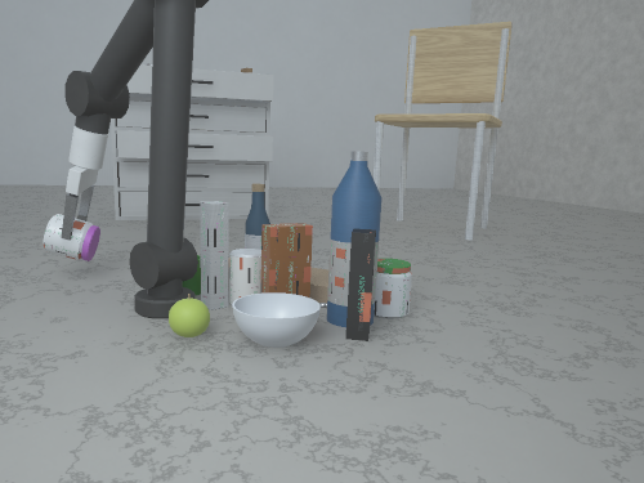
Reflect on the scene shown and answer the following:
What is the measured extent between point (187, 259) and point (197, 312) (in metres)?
0.17

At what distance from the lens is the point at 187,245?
0.97 m

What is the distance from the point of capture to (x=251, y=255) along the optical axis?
0.99 m

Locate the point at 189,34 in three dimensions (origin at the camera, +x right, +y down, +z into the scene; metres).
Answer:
(-0.220, -0.343, 0.862)

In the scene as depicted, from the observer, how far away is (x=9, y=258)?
1.36 metres

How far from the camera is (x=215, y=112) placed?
2211mm

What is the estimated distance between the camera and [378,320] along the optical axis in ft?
3.22

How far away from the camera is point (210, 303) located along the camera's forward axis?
0.99 m

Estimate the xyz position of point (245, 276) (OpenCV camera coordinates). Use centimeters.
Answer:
(-15.0, 6.8, 99.4)

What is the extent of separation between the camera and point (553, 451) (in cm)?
56.4

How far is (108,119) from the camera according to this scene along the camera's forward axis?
105.8 centimetres

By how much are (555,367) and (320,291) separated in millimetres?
454

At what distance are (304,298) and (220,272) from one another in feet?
0.65

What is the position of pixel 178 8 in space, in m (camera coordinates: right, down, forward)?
(-0.232, -0.374, 0.836)

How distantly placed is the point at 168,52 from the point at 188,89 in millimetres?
67

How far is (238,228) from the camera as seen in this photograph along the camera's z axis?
80.75 inches
